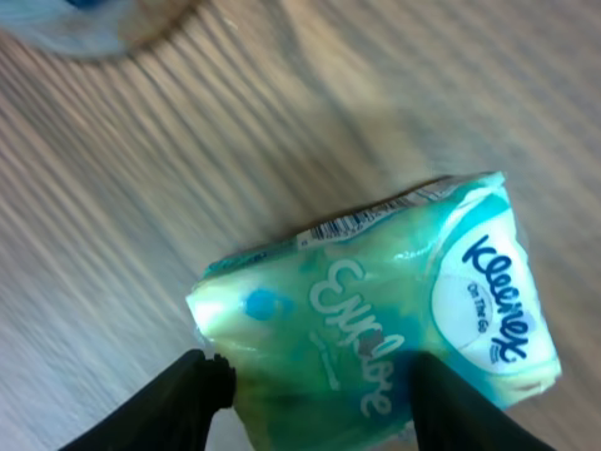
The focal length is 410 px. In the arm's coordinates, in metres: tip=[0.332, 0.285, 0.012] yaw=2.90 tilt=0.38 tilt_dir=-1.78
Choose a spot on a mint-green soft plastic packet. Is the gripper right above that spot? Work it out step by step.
Mint-green soft plastic packet: at (402, 279)
Where the gripper would land: (313, 373)
Offset right in the picture ~ 0.019 m
Offset up in the picture ~ 0.022 m
Picture right, in the arm's axes = (cos(yaw), sin(yaw)) = (cos(2.90), sin(2.90)) = (-0.971, 0.239)
Picture up, in the arm's axes = (-sin(yaw), cos(yaw)) = (-0.239, -0.971)
Move = offset right * picture right + offset up * picture up = 0.019 * (-0.971, 0.239) + 0.022 * (-0.239, -0.971) = (-0.024, -0.017) m
Goal = tip + move = (0.332, 0.285) + (-0.024, -0.017) = (0.308, 0.268) m
Length of the move = sqrt((-0.024)**2 + (-0.017)**2) = 0.029 m
Lined up (within 0.02 m)? 0.029 >= 0.02, so no
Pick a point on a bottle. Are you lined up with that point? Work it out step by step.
Bottle: at (80, 29)
Where the gripper would land: (313, 373)
Offset right in the picture ~ -0.053 m
Offset up in the picture ~ 0.078 m
Picture right, in the arm's axes = (cos(yaw), sin(yaw)) = (cos(2.90), sin(2.90)) = (-0.971, 0.239)
Picture up, in the arm's axes = (-sin(yaw), cos(yaw)) = (-0.239, -0.971)
Move = offset right * picture right + offset up * picture up = -0.053 * (-0.971, 0.239) + 0.078 * (-0.239, -0.971) = (0.033, -0.088) m
Goal = tip + move = (0.332, 0.285) + (0.033, -0.088) = (0.365, 0.197) m
Length of the move = sqrt(0.033**2 + (-0.088)**2) = 0.094 m
Lined up (within 0.02 m)? 0.094 >= 0.02, so no
